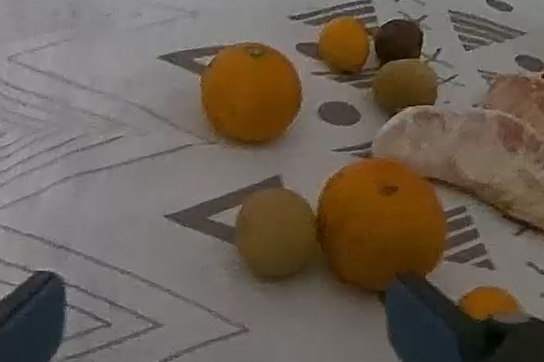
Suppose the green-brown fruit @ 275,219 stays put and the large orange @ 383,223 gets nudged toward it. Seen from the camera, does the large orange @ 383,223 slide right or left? Left
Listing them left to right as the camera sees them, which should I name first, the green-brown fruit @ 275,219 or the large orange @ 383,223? The green-brown fruit
